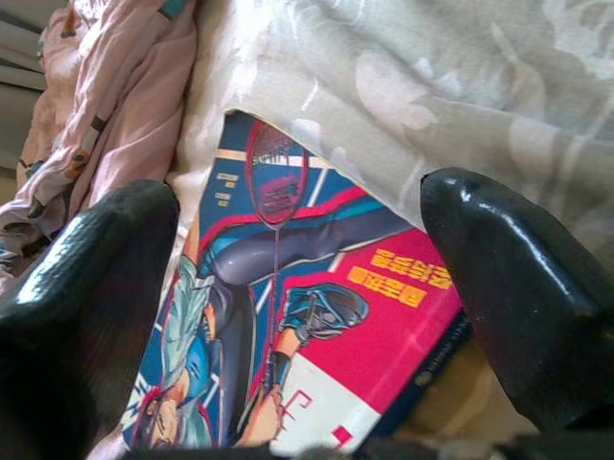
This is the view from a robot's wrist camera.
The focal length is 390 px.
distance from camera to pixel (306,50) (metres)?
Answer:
roughly 0.188 m
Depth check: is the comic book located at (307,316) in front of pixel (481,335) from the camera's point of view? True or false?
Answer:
false
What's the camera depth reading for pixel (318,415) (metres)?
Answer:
roughly 0.126 m
